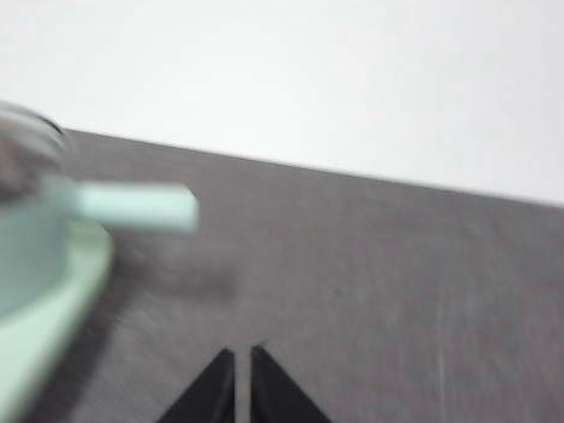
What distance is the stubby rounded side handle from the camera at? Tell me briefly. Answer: 35.7 cm.
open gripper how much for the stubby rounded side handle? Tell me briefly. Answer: Close to 3.1 cm.
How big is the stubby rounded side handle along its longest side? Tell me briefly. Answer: Around 7.9 cm long.
